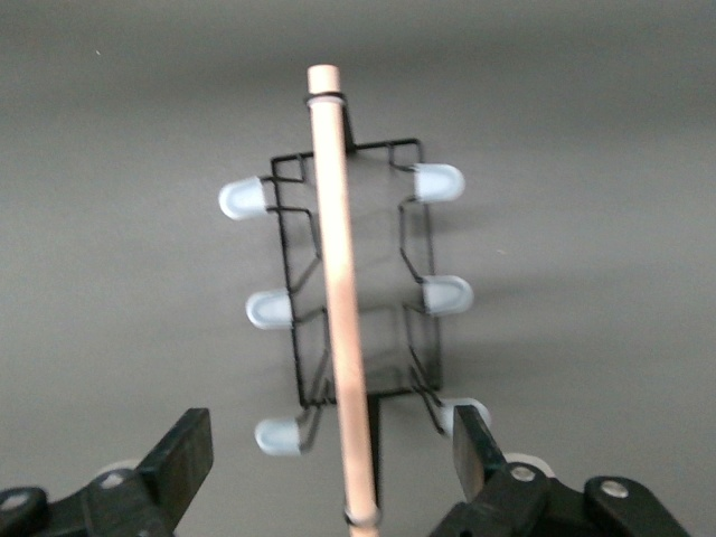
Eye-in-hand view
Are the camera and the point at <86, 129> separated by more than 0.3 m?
yep
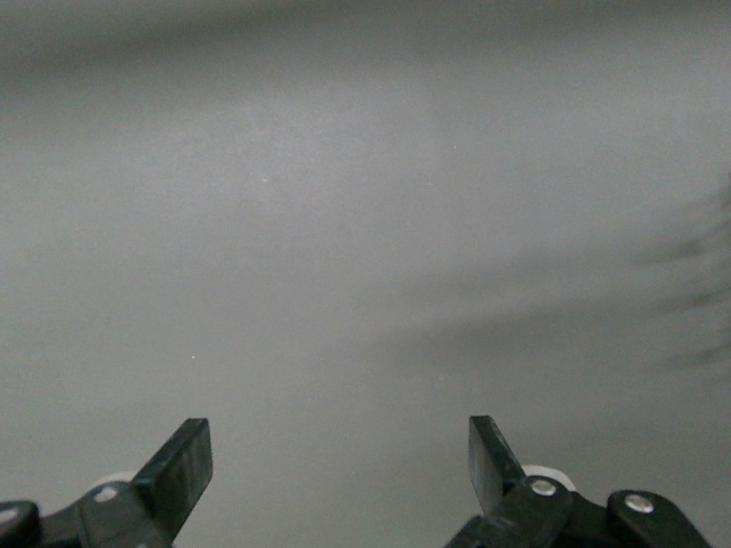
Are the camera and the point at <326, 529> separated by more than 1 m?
nope
